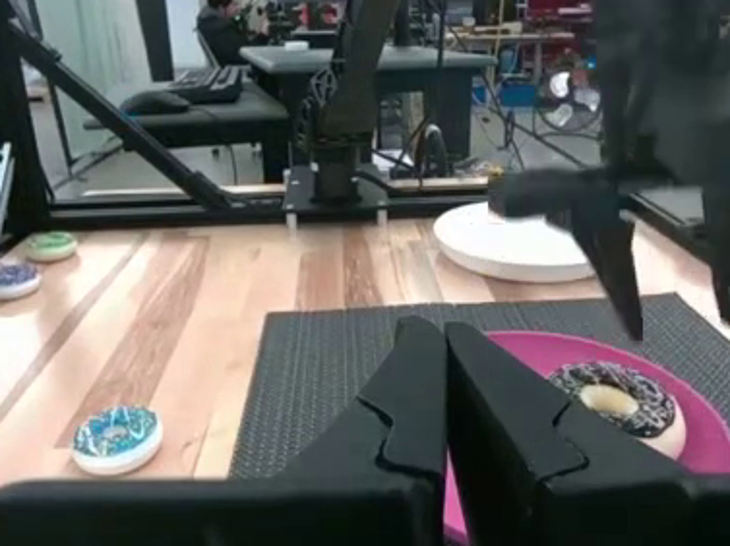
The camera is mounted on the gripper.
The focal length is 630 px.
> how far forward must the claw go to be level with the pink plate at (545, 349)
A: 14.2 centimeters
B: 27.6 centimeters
B
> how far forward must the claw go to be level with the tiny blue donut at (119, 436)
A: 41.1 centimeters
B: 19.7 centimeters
B
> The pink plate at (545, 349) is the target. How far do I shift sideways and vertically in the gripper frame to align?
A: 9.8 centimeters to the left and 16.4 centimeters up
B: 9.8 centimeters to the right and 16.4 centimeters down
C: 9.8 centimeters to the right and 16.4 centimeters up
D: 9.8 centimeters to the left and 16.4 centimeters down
B
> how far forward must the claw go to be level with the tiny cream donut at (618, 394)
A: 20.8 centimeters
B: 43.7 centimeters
A
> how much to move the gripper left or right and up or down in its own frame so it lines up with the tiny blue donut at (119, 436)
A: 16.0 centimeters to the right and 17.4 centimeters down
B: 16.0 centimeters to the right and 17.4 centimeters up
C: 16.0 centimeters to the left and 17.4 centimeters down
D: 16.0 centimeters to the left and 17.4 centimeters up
C
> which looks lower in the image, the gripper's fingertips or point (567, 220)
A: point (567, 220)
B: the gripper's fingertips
B
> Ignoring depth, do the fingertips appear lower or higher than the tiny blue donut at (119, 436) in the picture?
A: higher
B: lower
A
